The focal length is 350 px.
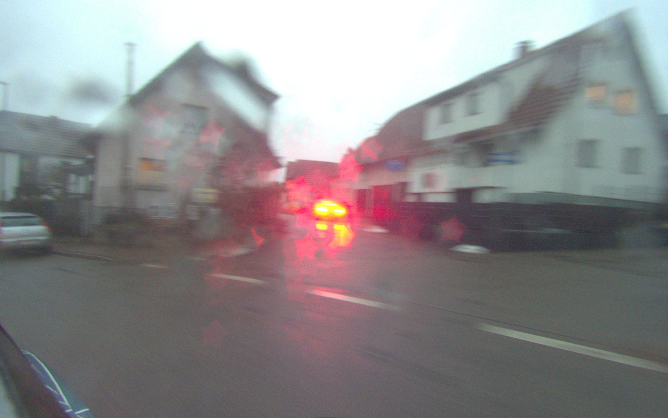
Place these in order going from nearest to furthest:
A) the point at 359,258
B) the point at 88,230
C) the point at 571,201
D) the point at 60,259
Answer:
the point at 359,258
the point at 60,259
the point at 571,201
the point at 88,230

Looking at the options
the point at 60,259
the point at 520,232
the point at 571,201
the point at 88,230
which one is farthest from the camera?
the point at 88,230

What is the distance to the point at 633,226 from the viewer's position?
11.3 meters

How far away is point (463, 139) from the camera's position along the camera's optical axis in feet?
50.2

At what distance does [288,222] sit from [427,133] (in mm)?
9847

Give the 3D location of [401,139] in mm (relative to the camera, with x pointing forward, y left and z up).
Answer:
(23752, -4954, 4517)

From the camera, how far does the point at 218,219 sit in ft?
41.8

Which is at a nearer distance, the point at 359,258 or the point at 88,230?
the point at 359,258

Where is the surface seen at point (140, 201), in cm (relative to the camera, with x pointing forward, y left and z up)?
(1580, 857, 28)

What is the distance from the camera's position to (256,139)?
1352 centimetres

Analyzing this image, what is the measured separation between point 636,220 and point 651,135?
20.8 ft

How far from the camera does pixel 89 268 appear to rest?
9.24 metres

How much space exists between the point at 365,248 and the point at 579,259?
5888 mm

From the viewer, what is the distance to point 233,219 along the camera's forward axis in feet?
42.8

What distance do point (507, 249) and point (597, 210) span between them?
3470 millimetres

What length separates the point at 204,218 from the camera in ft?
40.9

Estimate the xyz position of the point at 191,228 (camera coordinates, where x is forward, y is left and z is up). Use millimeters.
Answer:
(12038, 4774, -699)

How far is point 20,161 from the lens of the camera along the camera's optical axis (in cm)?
2527

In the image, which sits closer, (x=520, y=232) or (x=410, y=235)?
(x=520, y=232)

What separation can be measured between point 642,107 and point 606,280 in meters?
12.1

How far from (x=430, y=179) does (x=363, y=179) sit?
10.8m

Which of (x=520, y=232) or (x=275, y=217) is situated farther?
(x=275, y=217)

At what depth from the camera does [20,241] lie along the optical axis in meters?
11.2
